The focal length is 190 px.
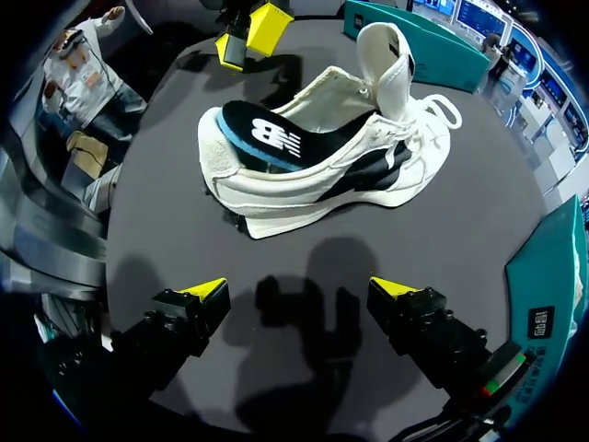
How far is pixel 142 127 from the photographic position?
30.0 cm

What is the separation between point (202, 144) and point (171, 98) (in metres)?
0.401

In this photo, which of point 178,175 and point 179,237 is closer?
point 179,237

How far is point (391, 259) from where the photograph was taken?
184 mm

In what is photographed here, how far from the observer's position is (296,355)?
0.154 meters

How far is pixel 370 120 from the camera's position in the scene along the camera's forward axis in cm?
10.2

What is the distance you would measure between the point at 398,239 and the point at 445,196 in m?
0.102

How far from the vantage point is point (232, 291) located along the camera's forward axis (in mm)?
181

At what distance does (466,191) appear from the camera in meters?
0.206

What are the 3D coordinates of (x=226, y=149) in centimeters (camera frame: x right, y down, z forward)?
(-4.3, -3.8, 10.8)

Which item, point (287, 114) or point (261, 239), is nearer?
point (287, 114)

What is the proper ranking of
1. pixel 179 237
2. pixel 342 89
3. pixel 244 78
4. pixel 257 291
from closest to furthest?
pixel 342 89 < pixel 257 291 < pixel 179 237 < pixel 244 78

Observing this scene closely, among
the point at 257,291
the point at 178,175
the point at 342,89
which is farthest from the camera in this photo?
the point at 178,175

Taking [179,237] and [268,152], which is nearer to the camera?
[268,152]

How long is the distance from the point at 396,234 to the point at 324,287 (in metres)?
0.096

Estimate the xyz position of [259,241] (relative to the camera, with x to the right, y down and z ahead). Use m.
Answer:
(-0.041, 0.031, 0.199)

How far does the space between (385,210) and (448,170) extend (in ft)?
0.449

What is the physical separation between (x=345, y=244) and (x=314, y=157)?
97 millimetres

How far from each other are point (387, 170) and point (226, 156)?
130 millimetres

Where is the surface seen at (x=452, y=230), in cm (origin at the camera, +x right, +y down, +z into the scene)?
(19.2, 2.3, 18.8)

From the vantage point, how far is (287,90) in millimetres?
293

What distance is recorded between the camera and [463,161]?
8.84 inches

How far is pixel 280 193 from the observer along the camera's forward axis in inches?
5.31
